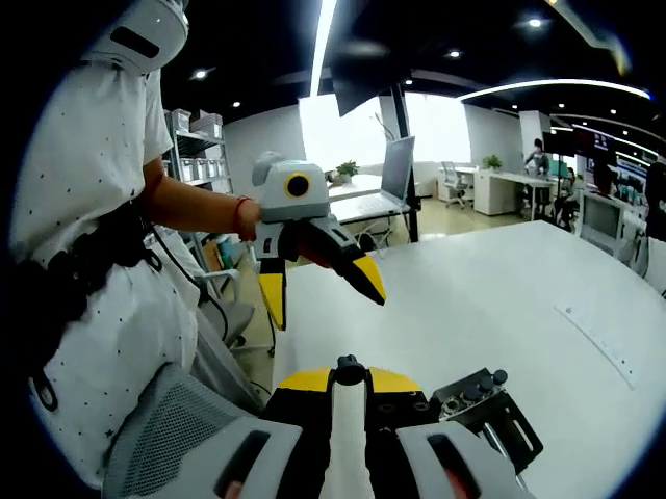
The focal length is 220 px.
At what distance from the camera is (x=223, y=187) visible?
2.801 m

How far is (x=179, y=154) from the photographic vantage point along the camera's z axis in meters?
1.950

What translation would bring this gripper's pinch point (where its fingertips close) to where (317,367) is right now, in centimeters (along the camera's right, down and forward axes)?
(-4.5, 10.2, 19.9)

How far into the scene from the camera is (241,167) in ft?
12.138

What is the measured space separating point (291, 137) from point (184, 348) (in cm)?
434.9

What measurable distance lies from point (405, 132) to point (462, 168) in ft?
13.286

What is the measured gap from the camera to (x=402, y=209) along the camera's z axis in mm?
693

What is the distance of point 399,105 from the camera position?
2.273 feet

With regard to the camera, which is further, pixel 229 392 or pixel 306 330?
pixel 306 330

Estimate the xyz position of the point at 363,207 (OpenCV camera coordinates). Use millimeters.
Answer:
(72, -210, 789)

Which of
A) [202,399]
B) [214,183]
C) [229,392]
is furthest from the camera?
[214,183]

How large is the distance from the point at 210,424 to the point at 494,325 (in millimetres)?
465

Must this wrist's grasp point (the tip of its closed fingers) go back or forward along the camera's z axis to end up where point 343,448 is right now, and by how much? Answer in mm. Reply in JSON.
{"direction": "forward", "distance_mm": 73}

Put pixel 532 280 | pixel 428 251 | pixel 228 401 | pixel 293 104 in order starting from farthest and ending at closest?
pixel 293 104 > pixel 428 251 > pixel 532 280 > pixel 228 401

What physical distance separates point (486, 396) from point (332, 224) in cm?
27.6

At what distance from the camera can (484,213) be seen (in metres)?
3.233

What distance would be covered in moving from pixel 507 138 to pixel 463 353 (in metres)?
6.504

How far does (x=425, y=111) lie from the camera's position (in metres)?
3.712

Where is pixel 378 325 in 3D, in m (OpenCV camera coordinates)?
(0.063, 0.113, 0.393)

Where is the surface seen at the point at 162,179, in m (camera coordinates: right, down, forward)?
(-0.311, -0.147, 0.263)

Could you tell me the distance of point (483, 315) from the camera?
35.8cm

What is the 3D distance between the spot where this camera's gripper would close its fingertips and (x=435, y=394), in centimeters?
16.0

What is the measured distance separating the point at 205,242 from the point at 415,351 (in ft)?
7.266

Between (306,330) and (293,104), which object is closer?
(306,330)

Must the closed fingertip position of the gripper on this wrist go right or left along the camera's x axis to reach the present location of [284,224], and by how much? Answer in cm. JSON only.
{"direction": "left", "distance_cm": 7.0}

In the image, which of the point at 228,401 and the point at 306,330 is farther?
the point at 306,330

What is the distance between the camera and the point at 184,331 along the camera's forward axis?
8.51 inches
